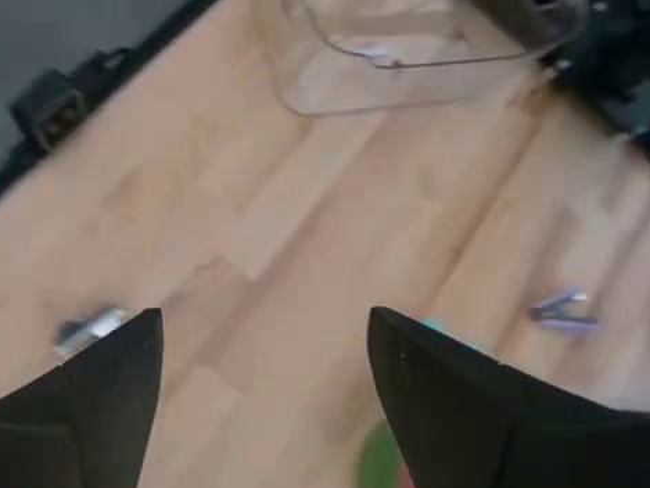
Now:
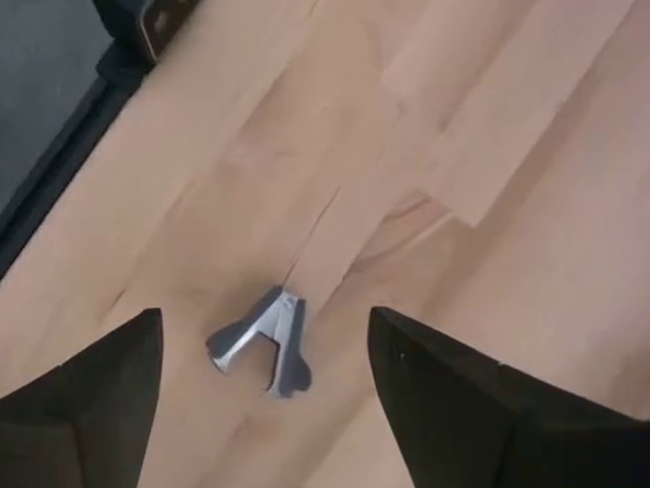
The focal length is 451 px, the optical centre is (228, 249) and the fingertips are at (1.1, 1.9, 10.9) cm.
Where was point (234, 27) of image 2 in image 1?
[105, 138]
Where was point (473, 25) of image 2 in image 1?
[259, 155]
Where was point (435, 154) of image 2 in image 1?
[231, 229]
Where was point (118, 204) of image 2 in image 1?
[8, 240]
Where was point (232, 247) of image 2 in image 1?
[86, 276]
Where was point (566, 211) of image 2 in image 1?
[314, 275]
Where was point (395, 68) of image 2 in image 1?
[208, 175]
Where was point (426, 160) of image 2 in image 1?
[224, 232]
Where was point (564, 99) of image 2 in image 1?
[314, 204]
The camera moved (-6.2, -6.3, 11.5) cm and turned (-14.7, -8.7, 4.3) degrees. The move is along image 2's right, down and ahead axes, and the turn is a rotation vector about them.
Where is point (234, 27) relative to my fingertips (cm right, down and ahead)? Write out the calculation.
In image 1: (105, 138)
Lens distortion: small
Corrected for the turn = (105, 138) rotated by (14.7, 8.7, -4.3) degrees = (155, 18)
Shift in x = 155 - 234 = -79 px
Pixels from centre = 155 - 228 = -73 px
Depth = (focal length * move right - pixels from centre * move ahead) / shift = (451 * (-6.2) - (-73) * 11.5) / (-79) = (-2796.2 - (-839.5)) / (-79) = -1956.7 / (-79) = 24.8 cm
Right of the camera = (x - centre x) * depth / focal length = (234 - 228) * 24.8 / 451 = 0.3 cm
Down from the camera = (y - centre y) * depth / focal length = (27 - 249) * 24.8 / 451 = -12.2 cm
From the fingertips = (right, down, depth) - fingertips = (0.3, -12.2, 24.8) - (1.1, 1.9, 10.9) = (-0.8, -14.1, 13.9) cm
Between the fingers? no
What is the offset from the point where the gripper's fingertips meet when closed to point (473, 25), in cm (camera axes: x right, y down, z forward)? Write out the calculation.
In image 1: (259, 155)
Lens distortion: small
Corrected for the turn = (259, 155) rotated by (14.7, 8.7, -4.3) degrees = (323, 15)
Shift in x = 323 - 473 = -150 px
Pixels from centre = 323 - 228 = 95 px
Depth = (focal length * move right - pixels from centre * move ahead) / shift = (451 * (-6.2) - 95 * 11.5) / (-150) = (-2796.2 - 1092.5) / (-150) = -3888.7 / (-150) = 25.9 cm
Right of the camera ≈ 14.3 cm
Down from the camera ≈ -13.0 cm
From the fingertips = (right, down, depth) - fingertips = (14.3, -13.0, 25.9) - (1.1, 1.9, 10.9) = (13.2, -14.9, 15.0) cm
Between the fingers? no
